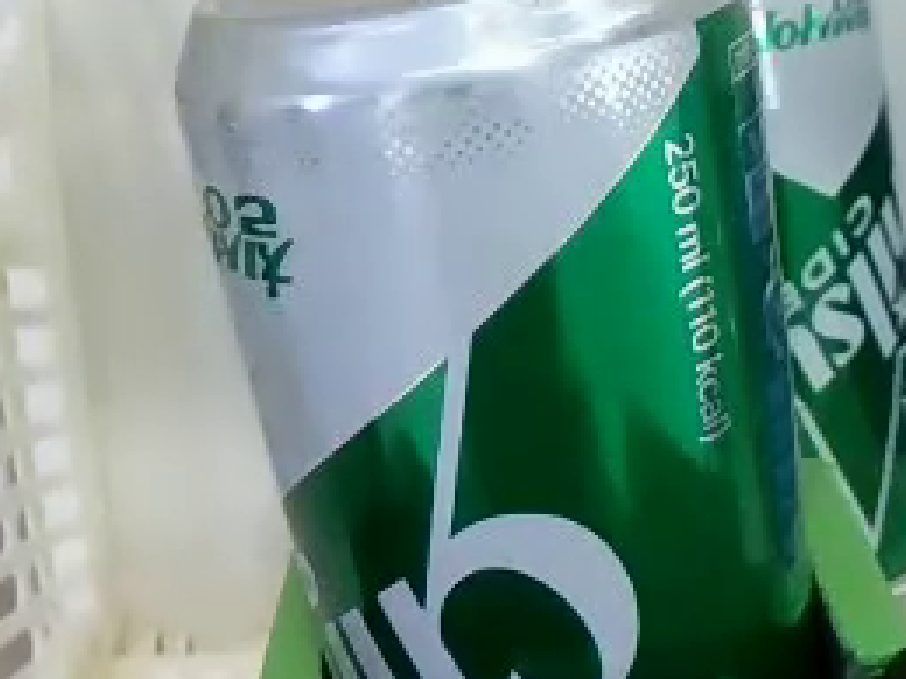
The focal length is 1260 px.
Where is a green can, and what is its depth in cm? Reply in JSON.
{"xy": [543, 470], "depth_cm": 9.9}
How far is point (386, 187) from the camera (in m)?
0.094
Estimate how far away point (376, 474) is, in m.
0.102
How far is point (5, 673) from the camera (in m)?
0.202
